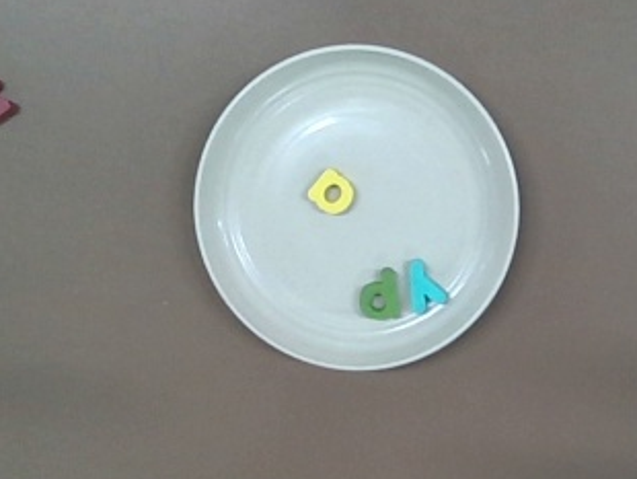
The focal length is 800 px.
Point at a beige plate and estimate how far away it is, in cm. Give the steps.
Pixel: (288, 264)
Opposite edges: (194, 208), (520, 208)
Apparent size = 520 - 194 = 326 px
Physical size ≈ 20.1 cm
Depth = focal length · physical size / apparent size = 800 · 20.1 / 326 = 49.3 cm
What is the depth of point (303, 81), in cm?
48.1
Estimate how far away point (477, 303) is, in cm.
50.0
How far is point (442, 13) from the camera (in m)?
0.48
